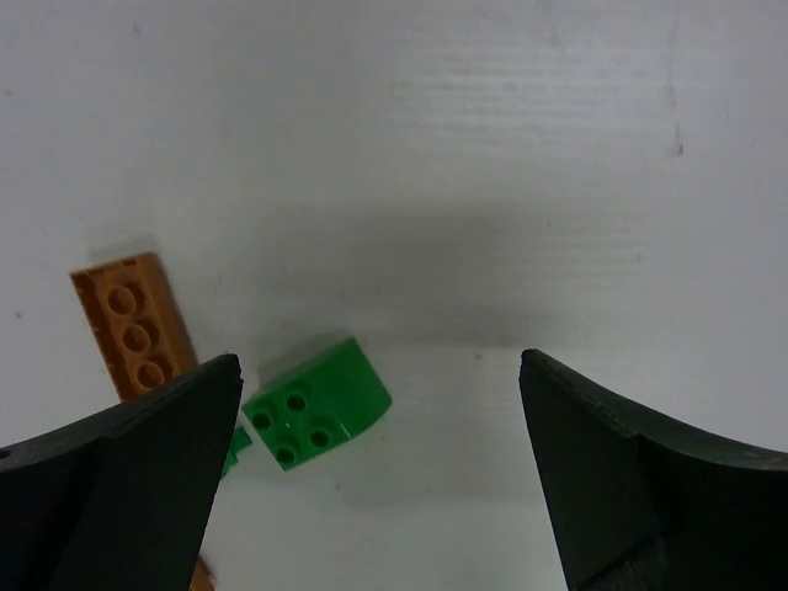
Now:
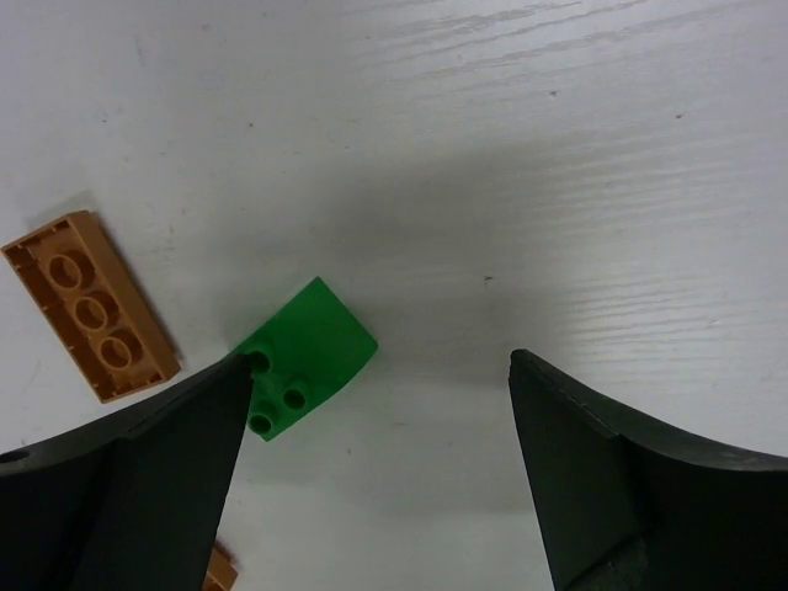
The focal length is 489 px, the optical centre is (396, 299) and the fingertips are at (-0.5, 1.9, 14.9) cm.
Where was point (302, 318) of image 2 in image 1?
[324, 362]
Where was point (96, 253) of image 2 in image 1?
[153, 288]
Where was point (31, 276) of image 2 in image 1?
[90, 300]
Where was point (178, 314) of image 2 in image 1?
[210, 347]
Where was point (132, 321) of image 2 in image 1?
[171, 350]
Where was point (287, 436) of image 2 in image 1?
[307, 468]
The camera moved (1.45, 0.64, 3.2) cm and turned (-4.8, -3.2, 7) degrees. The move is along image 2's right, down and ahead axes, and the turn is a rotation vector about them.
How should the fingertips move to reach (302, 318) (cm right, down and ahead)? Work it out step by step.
Same point in image 1: (324, 362)
Lens distortion: small
Corrected for the turn = (324, 362) rotated by (4.8, 3.2, -7) degrees = (358, 327)
Parallax in x = 358 - 302 = 56 px
Pixels from centre = 358 - 396 = -38 px
Depth = (focal length * move right - pixels from centre * move ahead) / parallax = (489 * 1.45 - (-38) * 3.2) / 56 = (709.05 - (-121.6)) / 56 = 830.65 / 56 = 14.8 cm
Right of the camera = (x - centre x) * depth / focal length = (302 - 396) * 14.8 / 489 = -2.8 cm
Down from the camera = (y - centre y) * depth / focal length = (318 - 299) * 14.8 / 489 = 0.6 cm
From the fingertips = (right, down, depth) - fingertips = (-2.8, 0.6, 14.8) - (-0.5, 1.9, 14.9) = (-2.3, -1.3, -0.1) cm
Between the fingers? maybe
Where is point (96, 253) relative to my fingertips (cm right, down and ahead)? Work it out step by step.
Same point in image 1: (153, 288)
Lens distortion: small
Corrected for the turn = (153, 288) rotated by (4.8, 3.2, -7) degrees = (183, 275)
Parallax in x = 183 - 96 = 87 px
Pixels from centre = 183 - 396 = -213 px
Depth = (focal length * move right - pixels from centre * move ahead) / parallax = (489 * 1.45 - (-213) * 3.2) / 87 = (709.05 - (-681.6)) / 87 = 1390.65 / 87 = 16.0 cm
Right of the camera = (x - centre x) * depth / focal length = (96 - 396) * 16.0 / 489 = -9.8 cm
Down from the camera = (y - centre y) * depth / focal length = (253 - 299) * 16.0 / 489 = -1.5 cm
From the fingertips = (right, down, depth) - fingertips = (-9.8, -1.5, 16.0) - (-0.5, 1.9, 14.9) = (-9.3, -3.4, 1.1) cm
Between the fingers? no
